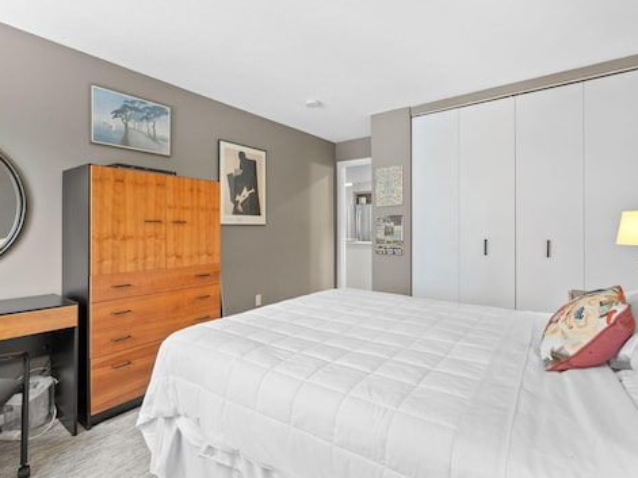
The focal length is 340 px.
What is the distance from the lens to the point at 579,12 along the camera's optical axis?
7.18 feet

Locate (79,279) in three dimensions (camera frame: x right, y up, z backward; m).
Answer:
(-1.64, -0.27, -2.35)

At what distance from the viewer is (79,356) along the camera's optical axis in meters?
2.32

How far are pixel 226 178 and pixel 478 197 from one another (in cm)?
268

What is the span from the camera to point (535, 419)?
102cm

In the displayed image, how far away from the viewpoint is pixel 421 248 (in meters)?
3.86

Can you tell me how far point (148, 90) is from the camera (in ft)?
10.0

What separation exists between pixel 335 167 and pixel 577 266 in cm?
342

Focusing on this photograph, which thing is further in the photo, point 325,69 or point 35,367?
point 325,69

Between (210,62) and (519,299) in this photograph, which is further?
(519,299)

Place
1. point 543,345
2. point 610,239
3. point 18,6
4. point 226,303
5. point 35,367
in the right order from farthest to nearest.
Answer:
point 226,303
point 610,239
point 35,367
point 18,6
point 543,345

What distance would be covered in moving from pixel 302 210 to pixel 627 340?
12.8 ft

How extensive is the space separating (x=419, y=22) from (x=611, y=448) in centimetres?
242

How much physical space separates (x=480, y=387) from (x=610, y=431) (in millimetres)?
355

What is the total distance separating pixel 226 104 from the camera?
3.76 meters

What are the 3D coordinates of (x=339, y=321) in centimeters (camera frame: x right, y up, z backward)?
(12, -49, -206)

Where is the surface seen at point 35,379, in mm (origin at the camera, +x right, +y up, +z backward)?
(-1904, -940, -2338)

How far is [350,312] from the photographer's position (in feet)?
7.46

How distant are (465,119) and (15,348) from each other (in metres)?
4.26

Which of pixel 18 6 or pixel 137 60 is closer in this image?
pixel 18 6

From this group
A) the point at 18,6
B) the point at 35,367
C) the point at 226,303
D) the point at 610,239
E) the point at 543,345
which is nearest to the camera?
the point at 543,345

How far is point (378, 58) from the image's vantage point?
2.78 m

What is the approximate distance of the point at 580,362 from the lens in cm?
132
